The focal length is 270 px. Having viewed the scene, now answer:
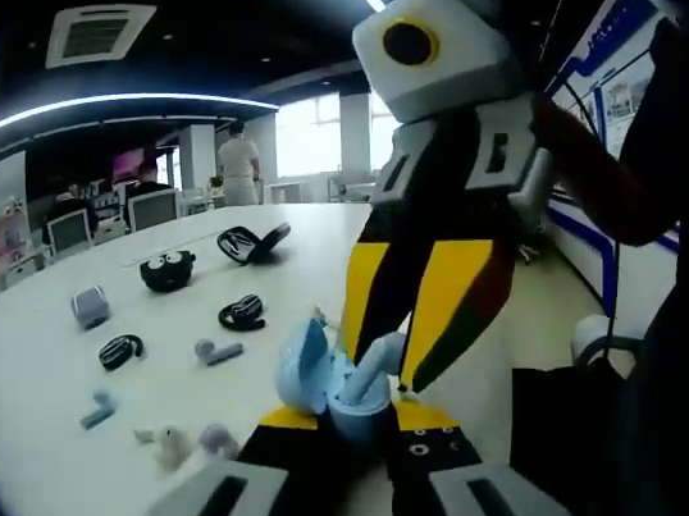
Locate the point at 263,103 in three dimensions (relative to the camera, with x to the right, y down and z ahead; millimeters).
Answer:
(-1706, -3215, 4770)

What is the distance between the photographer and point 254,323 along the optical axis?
0.195 m

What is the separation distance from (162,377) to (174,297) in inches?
5.44

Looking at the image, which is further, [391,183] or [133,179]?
[133,179]

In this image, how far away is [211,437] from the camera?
0.089 meters

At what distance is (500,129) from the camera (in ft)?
0.285

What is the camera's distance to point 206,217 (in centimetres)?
90.4

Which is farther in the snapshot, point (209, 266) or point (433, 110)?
point (209, 266)

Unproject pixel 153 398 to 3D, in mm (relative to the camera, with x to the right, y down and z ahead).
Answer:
(-117, 82, 116)

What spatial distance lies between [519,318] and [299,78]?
5.027 metres

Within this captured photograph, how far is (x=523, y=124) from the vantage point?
7.9 centimetres

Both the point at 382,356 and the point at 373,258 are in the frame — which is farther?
the point at 373,258

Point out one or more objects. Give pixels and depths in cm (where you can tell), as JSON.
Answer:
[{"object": "light blue earbud case", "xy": [325, 384], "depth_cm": 8.8}, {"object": "wide white table", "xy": [18, 371]}]

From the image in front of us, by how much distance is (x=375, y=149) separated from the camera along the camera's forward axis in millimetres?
4544

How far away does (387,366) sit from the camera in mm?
80

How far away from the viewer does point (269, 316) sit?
212 mm

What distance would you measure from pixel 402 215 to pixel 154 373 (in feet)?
0.598

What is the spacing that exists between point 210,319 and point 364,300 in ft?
0.568
